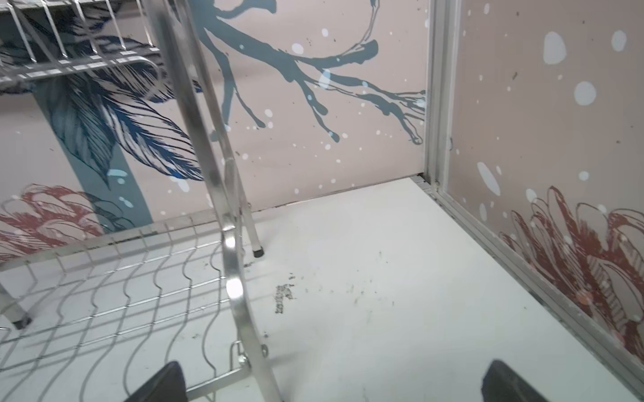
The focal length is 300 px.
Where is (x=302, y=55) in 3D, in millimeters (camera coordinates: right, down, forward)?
(-31, -232, 517)

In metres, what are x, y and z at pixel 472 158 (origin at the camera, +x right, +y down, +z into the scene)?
(0.268, -0.070, 0.521)

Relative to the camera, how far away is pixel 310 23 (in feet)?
1.632

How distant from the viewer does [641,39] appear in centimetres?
24.7

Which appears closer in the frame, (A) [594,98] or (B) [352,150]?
(A) [594,98]

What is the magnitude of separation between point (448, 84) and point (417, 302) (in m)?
0.380

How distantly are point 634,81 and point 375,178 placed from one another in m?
0.418

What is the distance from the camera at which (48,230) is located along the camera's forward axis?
561 mm

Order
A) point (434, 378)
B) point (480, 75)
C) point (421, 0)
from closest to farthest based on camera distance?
point (434, 378) < point (480, 75) < point (421, 0)

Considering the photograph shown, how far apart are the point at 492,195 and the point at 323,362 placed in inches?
14.60

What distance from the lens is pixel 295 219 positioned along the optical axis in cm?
54.0

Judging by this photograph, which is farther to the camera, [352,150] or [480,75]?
[352,150]

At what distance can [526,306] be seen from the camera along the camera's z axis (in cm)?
32.7

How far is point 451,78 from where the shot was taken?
1.733 feet

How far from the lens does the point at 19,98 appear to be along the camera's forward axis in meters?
0.478

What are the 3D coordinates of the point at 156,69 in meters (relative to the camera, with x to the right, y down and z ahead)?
(-0.261, -0.195, 0.493)

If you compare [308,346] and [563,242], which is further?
[563,242]

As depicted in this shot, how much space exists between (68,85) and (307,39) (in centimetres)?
37.6

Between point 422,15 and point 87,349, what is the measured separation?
661 mm

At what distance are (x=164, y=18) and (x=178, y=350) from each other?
31.4 cm

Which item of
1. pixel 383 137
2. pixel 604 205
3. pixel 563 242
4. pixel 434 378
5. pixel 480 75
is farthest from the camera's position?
pixel 383 137

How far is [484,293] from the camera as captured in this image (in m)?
0.351

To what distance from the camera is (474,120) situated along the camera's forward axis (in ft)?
1.615
